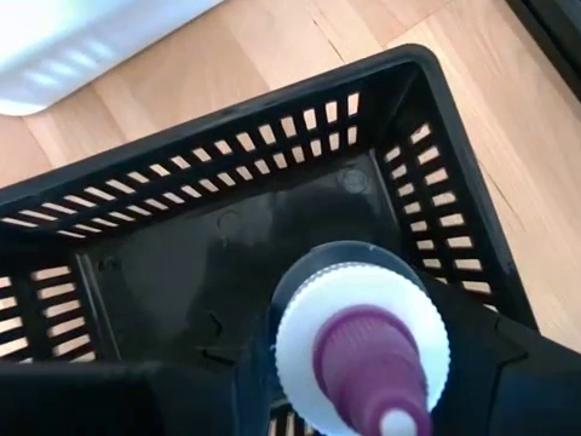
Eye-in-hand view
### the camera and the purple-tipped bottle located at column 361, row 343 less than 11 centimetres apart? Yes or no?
Yes

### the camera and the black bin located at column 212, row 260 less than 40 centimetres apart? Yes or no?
Yes

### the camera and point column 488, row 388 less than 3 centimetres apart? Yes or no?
No

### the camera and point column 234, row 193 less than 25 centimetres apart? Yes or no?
Yes

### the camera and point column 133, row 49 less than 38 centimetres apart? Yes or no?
Yes

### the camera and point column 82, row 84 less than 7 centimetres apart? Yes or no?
No

